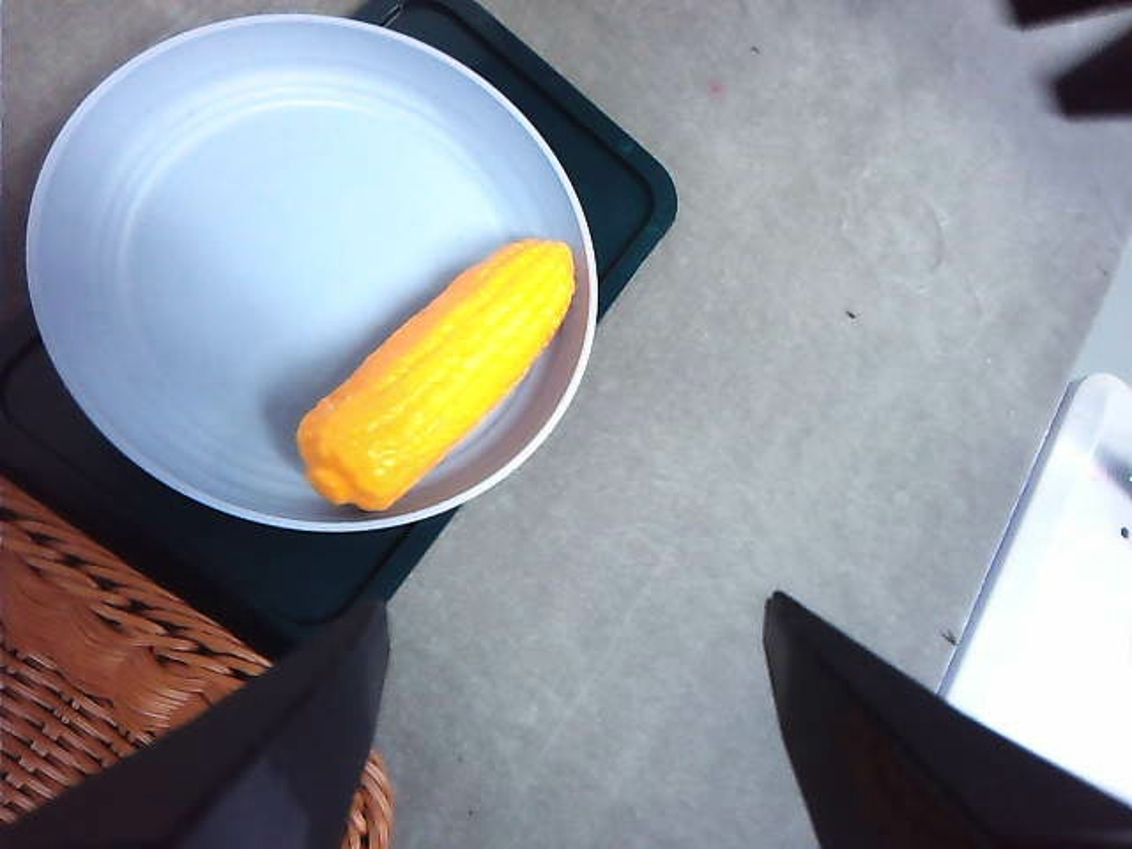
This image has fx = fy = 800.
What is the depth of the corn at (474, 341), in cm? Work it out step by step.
True size ~ 13.2 cm
Opposite edges: (317, 488), (570, 253)
Apparent size = sqrt((570 - 317)**2 + (488 - 253)**2) = 345 px
Depth = focal length * true size / apparent size = 800 * 13.2 / 345 = 30.6 cm
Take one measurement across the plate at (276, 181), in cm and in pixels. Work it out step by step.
True size ~ 19.9 cm
Opposite edges: (29, 272), (593, 272)
Apparent size = 593 - 29 = 564 px
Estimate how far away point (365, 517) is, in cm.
28.4
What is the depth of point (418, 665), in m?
0.30
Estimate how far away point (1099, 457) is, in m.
0.43
